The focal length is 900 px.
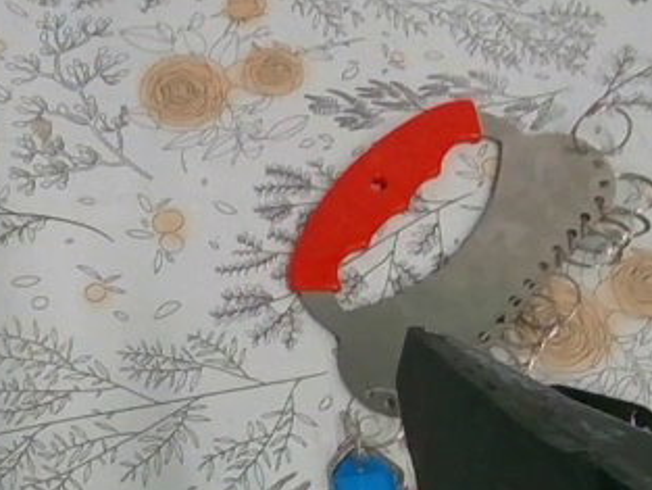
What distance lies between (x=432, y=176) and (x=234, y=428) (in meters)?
0.14

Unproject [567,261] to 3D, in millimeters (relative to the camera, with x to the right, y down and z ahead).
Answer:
(93, 7, 379)

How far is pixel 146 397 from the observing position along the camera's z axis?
1.088ft

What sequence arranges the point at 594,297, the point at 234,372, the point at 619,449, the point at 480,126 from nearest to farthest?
the point at 619,449 → the point at 234,372 → the point at 594,297 → the point at 480,126

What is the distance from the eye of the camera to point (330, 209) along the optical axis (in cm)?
37.3

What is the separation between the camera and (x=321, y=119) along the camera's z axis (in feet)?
1.30

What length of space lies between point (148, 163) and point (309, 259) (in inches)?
3.16

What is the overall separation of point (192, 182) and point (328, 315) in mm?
80

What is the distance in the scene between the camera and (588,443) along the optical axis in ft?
0.33

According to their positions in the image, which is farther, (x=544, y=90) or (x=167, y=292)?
(x=544, y=90)

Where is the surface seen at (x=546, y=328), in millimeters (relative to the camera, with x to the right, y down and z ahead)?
(82, 32, 365)

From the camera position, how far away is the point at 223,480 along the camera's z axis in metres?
0.32

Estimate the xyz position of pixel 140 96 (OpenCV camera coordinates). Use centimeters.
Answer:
(-8.3, -6.6, 39.0)

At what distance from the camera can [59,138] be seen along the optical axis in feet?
1.23

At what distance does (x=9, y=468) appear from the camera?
12.32 inches

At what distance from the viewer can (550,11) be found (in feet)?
1.43

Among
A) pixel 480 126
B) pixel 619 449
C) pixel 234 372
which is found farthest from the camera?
pixel 480 126

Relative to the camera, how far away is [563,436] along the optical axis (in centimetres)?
10.2

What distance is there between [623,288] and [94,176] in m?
0.22

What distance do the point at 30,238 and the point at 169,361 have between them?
0.257 ft

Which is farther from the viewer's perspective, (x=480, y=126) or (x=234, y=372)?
(x=480, y=126)

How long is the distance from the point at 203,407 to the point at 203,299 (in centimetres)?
4.4

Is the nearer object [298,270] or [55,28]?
[298,270]
